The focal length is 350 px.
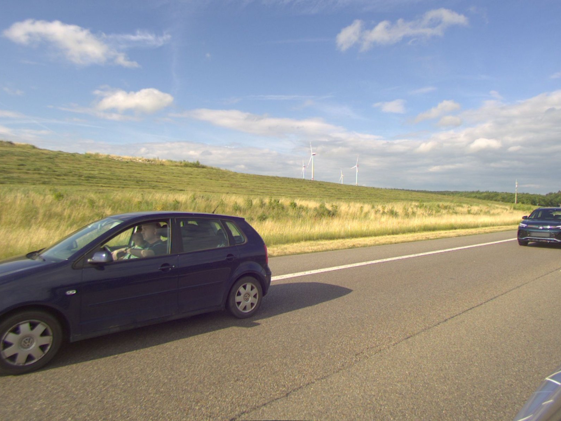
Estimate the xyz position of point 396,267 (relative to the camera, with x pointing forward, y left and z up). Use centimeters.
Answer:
(891, -294, -139)

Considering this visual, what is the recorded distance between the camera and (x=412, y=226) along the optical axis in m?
23.4

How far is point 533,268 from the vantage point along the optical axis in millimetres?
9044

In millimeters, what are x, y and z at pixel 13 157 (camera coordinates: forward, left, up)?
(45304, 35054, 6669)

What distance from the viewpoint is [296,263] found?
376 inches

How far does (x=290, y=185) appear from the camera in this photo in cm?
6755

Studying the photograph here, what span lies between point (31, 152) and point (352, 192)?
58345 millimetres

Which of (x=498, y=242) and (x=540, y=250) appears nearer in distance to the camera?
(x=540, y=250)

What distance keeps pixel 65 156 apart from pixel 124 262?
204ft

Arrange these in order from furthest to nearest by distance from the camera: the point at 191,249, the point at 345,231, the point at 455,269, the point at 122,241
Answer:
the point at 345,231, the point at 455,269, the point at 191,249, the point at 122,241

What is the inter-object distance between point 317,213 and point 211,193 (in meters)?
15.6

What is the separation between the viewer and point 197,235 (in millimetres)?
5092

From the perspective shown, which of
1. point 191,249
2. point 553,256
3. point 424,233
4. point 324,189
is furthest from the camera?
point 324,189

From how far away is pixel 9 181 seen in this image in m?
30.9

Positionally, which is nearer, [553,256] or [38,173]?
[553,256]

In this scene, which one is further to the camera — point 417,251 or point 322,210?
point 322,210

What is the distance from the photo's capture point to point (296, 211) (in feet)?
111

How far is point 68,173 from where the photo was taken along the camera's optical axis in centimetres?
3871

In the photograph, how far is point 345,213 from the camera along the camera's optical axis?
115ft

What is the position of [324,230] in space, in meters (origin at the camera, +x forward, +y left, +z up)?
(18.29, -2.30, -1.02)

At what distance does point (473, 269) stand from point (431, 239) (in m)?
9.97

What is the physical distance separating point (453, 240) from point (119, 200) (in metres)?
24.2

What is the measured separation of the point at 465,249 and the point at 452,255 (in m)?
2.24
